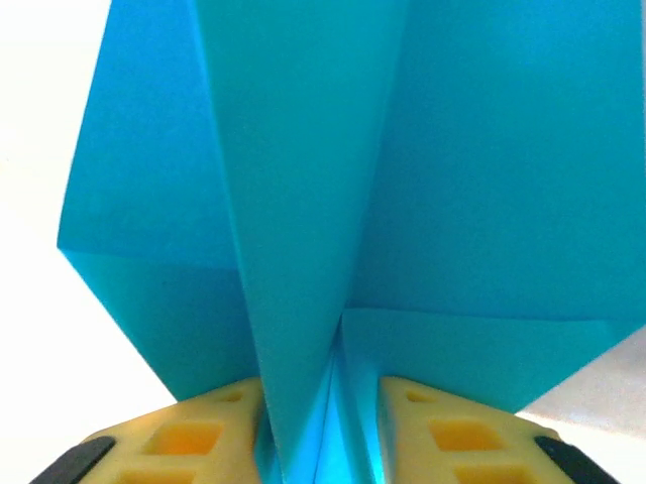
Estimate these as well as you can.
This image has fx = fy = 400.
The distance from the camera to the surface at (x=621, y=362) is 0.083 meters.
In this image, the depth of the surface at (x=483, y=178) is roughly 0.078 meters.
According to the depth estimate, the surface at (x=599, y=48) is 0.070 meters from the camera.
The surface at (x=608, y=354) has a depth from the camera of 0.083 meters.
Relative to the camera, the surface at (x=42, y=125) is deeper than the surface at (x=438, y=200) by 0.030 meters.
